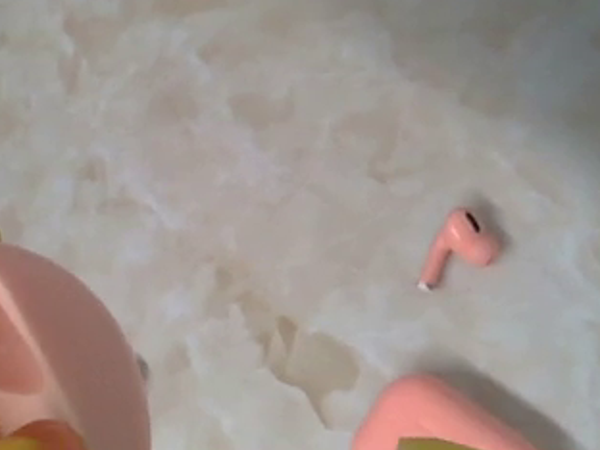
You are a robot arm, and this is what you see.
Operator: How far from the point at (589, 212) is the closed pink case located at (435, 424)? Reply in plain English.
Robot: Just about 9.0 centimetres.
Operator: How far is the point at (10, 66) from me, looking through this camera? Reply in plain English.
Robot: Approximately 40.9 centimetres.
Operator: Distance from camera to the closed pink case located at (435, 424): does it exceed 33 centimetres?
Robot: No
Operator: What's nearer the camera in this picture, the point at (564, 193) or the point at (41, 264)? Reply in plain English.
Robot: The nearer one is the point at (41, 264).
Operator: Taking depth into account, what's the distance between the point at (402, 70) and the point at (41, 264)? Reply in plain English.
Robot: Approximately 24.2 centimetres.
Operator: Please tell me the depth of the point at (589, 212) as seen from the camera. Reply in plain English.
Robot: Close to 27.0 centimetres.
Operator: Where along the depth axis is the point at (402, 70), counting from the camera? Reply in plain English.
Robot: Around 31.3 centimetres.
